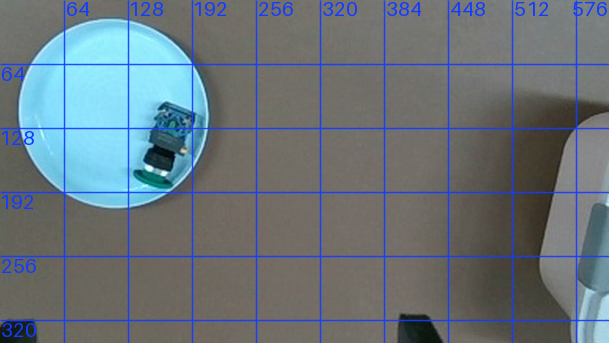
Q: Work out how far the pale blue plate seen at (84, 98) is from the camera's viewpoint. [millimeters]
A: Estimated at 603 millimeters.
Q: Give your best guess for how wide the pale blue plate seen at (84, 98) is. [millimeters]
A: Something like 187 millimeters.
